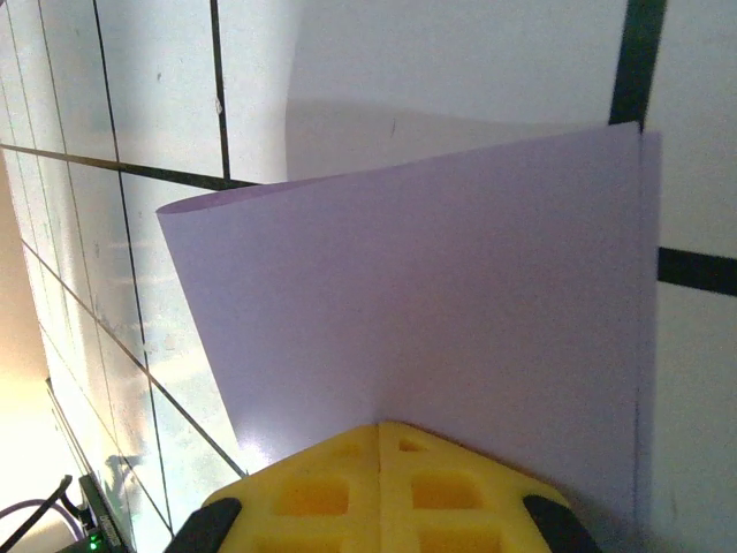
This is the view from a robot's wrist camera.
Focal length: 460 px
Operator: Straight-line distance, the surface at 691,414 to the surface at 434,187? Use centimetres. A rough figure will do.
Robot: I'd say 4 centimetres.
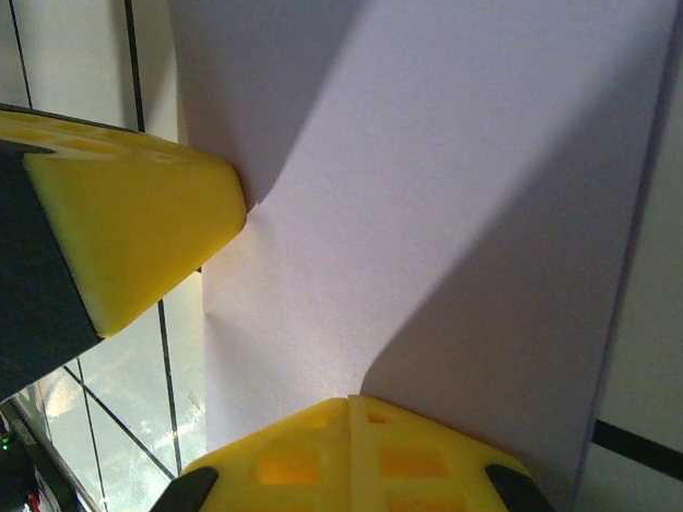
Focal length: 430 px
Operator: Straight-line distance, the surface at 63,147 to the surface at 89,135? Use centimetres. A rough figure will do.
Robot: I'd say 2 centimetres.
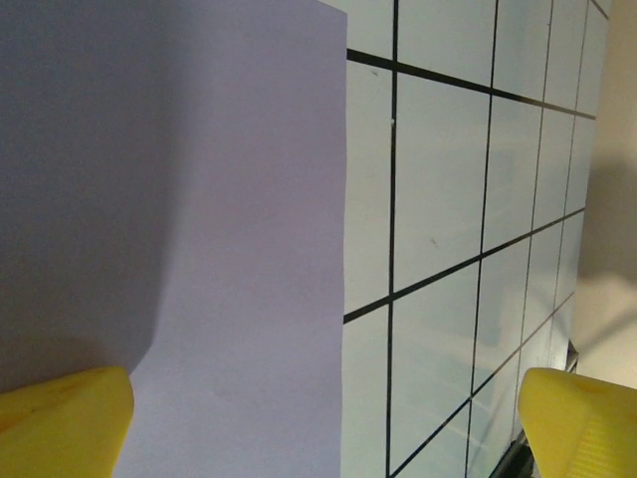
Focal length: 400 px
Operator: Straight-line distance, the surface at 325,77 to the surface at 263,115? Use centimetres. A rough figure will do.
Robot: I'd say 3 centimetres.
